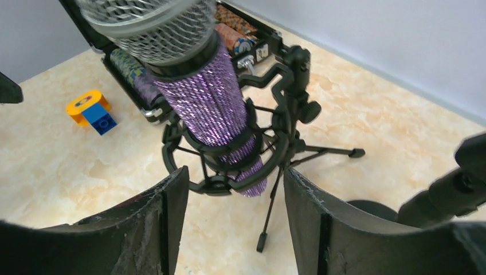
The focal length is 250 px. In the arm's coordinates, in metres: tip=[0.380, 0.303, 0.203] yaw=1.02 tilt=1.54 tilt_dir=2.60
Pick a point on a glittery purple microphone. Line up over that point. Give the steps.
Glittery purple microphone: pixel (161, 30)
Going straight down, the gripper lands at: (238, 185)
Error right in the image ≈ -0.020 m
Error up in the image ≈ 0.006 m
Image right, in the arm's axes = (cos(yaw), sin(yaw)) = (cos(1.02), sin(1.02)) = (0.523, 0.852)
Image up, in the arm's axes = (-sin(yaw), cos(yaw)) = (-0.852, 0.523)
Move = error right * image right + error up * image up = -0.020 * (0.523, 0.852) + 0.006 * (-0.852, 0.523) = (-0.016, -0.014) m
Target = tip + move = (0.380, 0.303) + (-0.016, -0.014) = (0.364, 0.289) m
Distance to move = sqrt((-0.016)^2 + (-0.014)^2) = 0.021 m
Lined up before the move (within 0.02 m)? 0.021 >= 0.02, so no
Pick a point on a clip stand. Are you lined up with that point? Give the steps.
Clip stand: pixel (294, 57)
Going straight down, the gripper lands at: (238, 185)
Error right in the image ≈ 0.044 m
Error up in the image ≈ 0.090 m
Image right, in the arm's axes = (cos(yaw), sin(yaw)) = (cos(1.02), sin(1.02)) = (0.523, 0.852)
Image up, in the arm's axes = (-sin(yaw), cos(yaw)) = (-0.852, 0.523)
Move = error right * image right + error up * image up = 0.044 * (0.523, 0.852) + 0.090 * (-0.852, 0.523) = (-0.054, 0.085) m
Target = tip + move = (0.380, 0.303) + (-0.054, 0.085) = (0.326, 0.388) m
Distance to move = sqrt((-0.054)^2 + 0.085^2) = 0.101 m
Lined up (within 0.02 m)? 0.101 >= 0.02, so no
